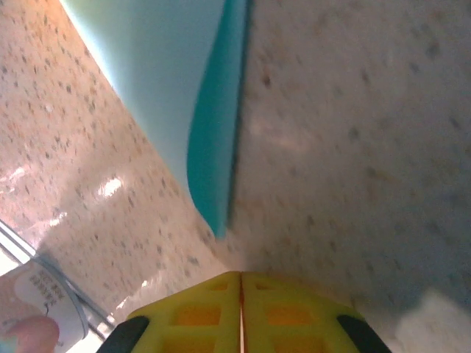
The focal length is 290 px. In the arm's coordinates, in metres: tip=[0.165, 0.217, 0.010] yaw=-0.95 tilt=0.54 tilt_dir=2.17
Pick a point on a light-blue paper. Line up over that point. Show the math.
Light-blue paper: pixel (169, 55)
Where the gripper would land: (246, 278)
Offset right in the image ~ -0.021 m
Offset up in the image ~ 0.068 m
Image right, in the arm's axes = (cos(yaw), sin(yaw)) = (cos(-0.95), sin(-0.95)) = (0.582, -0.813)
Image up, in the arm's axes = (-sin(yaw), cos(yaw)) = (0.813, 0.582)
Move = offset right * image right + offset up * image up = -0.021 * (0.582, -0.813) + 0.068 * (0.813, 0.582) = (0.043, 0.057) m
Target = tip + move = (0.165, 0.217) + (0.043, 0.057) = (0.208, 0.274) m
Length of the move = sqrt(0.043**2 + 0.057**2) = 0.071 m
Already lined up (within 0.02 m)? 0.071 >= 0.02, so no
